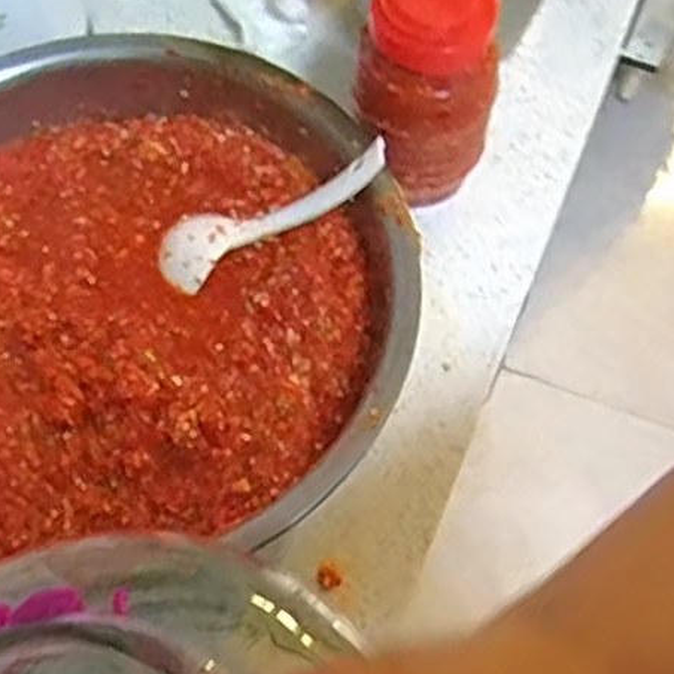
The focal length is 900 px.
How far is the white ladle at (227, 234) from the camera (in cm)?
57.1
